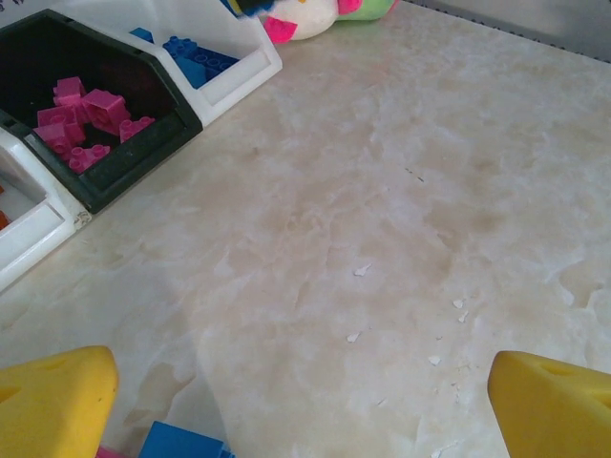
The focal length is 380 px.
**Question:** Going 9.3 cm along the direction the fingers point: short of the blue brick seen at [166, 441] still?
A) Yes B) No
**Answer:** B)

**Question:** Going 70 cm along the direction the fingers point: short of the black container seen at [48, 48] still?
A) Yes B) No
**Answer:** B)

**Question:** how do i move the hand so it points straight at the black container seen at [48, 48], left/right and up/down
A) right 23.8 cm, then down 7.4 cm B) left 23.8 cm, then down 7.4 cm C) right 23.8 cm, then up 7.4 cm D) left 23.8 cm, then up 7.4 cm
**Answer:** D)

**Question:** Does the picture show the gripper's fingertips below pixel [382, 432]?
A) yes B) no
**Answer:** B)

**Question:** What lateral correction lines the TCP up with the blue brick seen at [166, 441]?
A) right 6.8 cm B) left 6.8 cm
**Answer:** B)

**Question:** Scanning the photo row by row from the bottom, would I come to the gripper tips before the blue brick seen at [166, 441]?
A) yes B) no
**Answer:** B)

